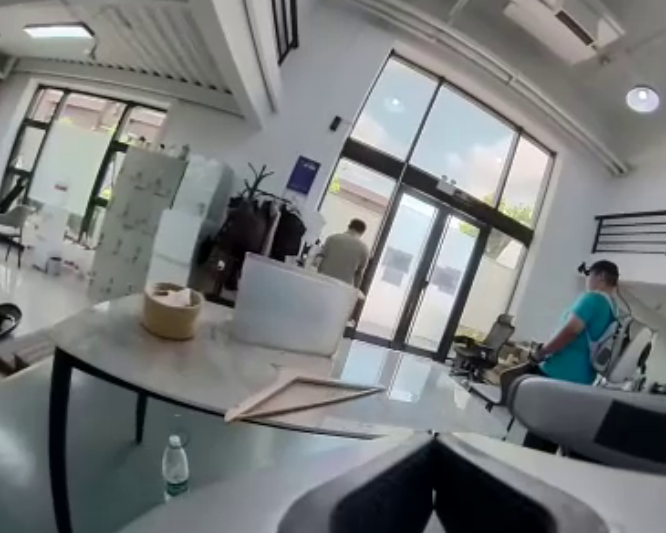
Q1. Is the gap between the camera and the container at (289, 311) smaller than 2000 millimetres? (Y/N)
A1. Y

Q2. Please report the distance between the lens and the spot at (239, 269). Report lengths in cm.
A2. I'd say 306.0 centimetres.

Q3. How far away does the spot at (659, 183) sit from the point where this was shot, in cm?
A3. Approximately 253.4 centimetres.

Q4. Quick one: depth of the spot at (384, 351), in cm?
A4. I'd estimate 117.5 centimetres.

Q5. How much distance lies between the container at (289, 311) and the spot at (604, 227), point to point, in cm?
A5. Roughly 592.7 centimetres.

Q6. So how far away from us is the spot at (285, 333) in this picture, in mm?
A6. Roughly 842 millimetres from the viewpoint.

